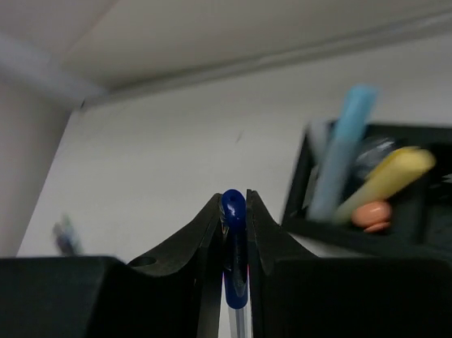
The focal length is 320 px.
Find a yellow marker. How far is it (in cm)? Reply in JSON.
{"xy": [404, 167], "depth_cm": 19.6}
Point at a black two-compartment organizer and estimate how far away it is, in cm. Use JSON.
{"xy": [449, 216], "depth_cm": 30.1}
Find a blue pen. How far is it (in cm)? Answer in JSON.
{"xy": [233, 204], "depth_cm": 12.8}
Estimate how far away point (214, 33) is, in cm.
52.4
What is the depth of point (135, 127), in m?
0.65
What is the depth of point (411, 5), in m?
0.42
